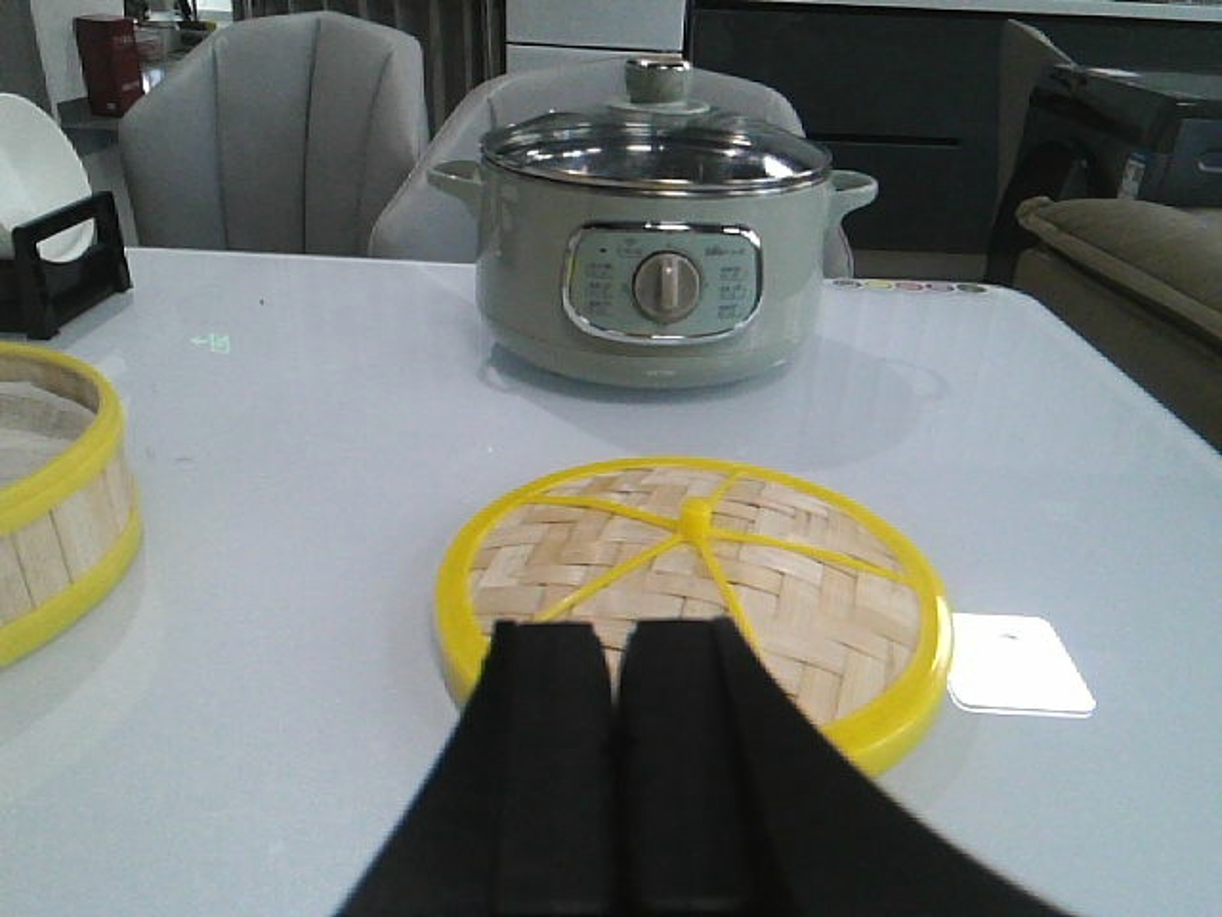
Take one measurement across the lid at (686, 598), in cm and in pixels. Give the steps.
True size ≈ 21.5 cm
Endpoints: (445, 556), (952, 646)
Size in pixels = √((952 − 445)² + (646 − 556)²) = 515 px
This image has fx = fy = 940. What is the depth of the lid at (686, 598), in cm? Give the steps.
Distance from the camera = focal length × true size ÷ size in pixels = 940 × 21.5 ÷ 515 = 39.2 cm
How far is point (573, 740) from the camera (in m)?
0.089
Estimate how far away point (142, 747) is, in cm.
33.8
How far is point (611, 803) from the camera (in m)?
0.083
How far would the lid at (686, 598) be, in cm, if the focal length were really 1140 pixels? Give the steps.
Distance from the camera = focal length × true size ÷ size in pixels = 1140 × 21.5 ÷ 515 = 47.6 cm
